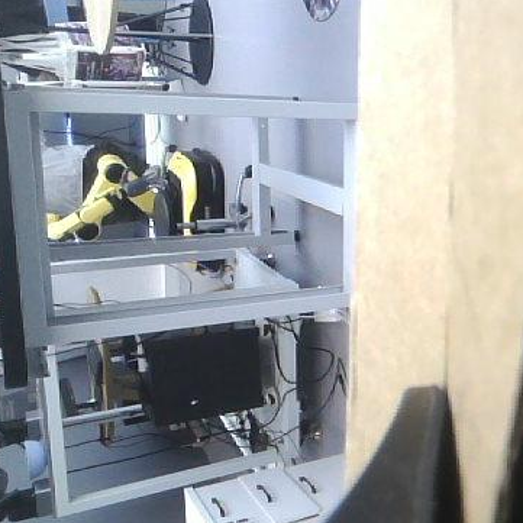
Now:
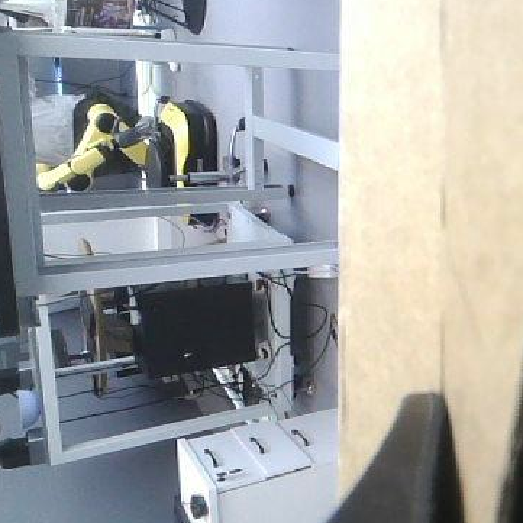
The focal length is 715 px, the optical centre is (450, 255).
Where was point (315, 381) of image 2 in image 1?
[322, 427]
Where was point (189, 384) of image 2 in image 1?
[196, 432]
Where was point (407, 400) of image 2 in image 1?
moved
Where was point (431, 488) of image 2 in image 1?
on the gripper
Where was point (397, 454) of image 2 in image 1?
on the gripper
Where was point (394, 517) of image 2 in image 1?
on the gripper
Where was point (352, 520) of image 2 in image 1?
on the gripper
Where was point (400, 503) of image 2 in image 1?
on the gripper
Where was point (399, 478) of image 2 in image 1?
on the gripper
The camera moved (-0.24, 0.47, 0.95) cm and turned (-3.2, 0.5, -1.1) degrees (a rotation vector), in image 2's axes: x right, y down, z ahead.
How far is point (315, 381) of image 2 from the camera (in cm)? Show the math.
Same point in image 1: (322, 427)
Lens distortion: small
Corrected for the turn = (322, 427) rotated by (3.2, -0.5, 1.1) degrees = (314, 383)
Disparity in y = 383 - 381 = 2 px, too small to triangulate
Depth by eye ~ 268.1 cm
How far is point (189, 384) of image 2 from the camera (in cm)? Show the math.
Same point in image 1: (196, 432)
Lens distortion: small
Corrected for the turn = (196, 432) rotated by (3.2, -0.5, 1.1) degrees = (189, 386)
Disparity in y = 386 - 384 = 2 px, too small to triangulate
Depth by eye ~ 277.1 cm
